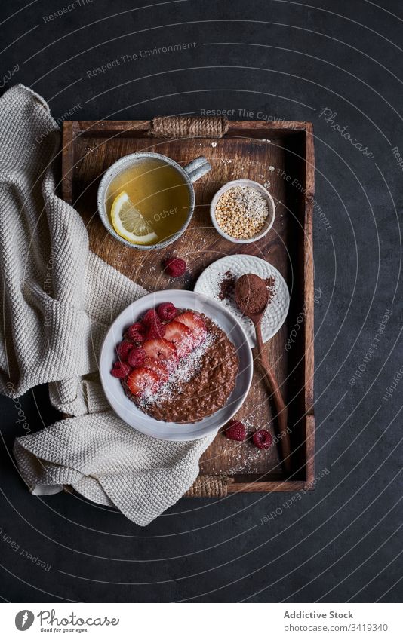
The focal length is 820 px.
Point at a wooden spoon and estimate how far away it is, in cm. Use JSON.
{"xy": [254, 311], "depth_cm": 89.6}
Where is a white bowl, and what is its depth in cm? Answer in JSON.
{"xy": [170, 427], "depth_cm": 87.7}
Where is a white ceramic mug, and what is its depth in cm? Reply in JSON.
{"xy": [136, 158], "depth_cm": 87.9}
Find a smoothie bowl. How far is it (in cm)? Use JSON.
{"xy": [175, 365], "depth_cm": 86.9}
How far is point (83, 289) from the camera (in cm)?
89.5
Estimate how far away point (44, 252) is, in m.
0.91
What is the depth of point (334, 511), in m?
1.01
